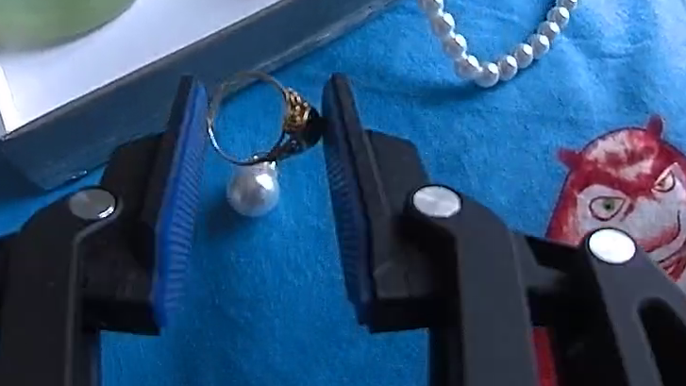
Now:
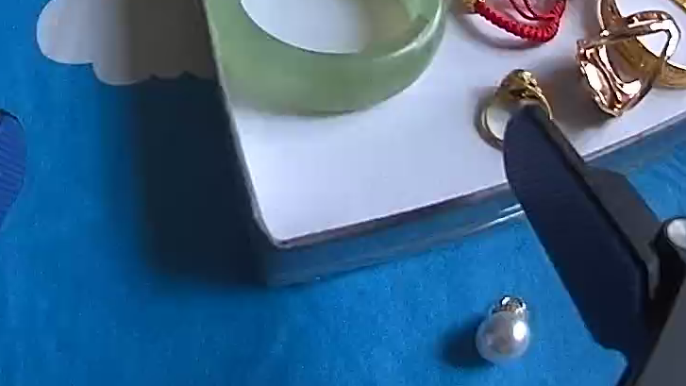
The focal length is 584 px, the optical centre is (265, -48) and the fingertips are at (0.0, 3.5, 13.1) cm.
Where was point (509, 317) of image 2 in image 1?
[250, 170]
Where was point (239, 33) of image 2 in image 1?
out of view
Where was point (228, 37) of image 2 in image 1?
out of view
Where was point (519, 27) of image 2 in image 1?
out of view
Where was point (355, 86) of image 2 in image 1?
[81, 2]
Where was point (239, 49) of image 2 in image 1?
out of view
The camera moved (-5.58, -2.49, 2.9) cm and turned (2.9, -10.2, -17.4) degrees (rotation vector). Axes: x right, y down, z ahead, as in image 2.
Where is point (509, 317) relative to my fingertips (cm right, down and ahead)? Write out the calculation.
Same point in image 1: (250, 170)
Lens distortion: too large to triangulate
Estimated depth ≈ 11.2 cm
Right of the camera ≈ 5.9 cm
Down from the camera ≈ 8.8 cm
From the fingertips = (right, down, depth) − fingertips = (5.9, 8.8, 11.2) − (0.0, 3.5, 13.1) = (5.9, 5.3, -1.9) cm
Would closing now pinch that exact spot? no
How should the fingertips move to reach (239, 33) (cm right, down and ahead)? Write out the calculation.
Same point in image 1: out of view, so can't triangulate
Estimated depth ≈ 16.8 cm
Right of the camera = (x − centre x) × depth ÷ focal length = (239 − 265) × 16.8 ÷ 584 = -0.7 cm
Down from the camera = (y − centre y) × depth ÷ focal length = (33 − (-48)) × 16.8 ÷ 584 = 2.3 cm
From the fingertips = (right, down, depth) − fingertips = (-0.7, 2.3, 16.8) − (0.0, 3.5, 13.1) = (-0.7, -1.2, 3.7) cm
Would closing now pinch that exact spot? no
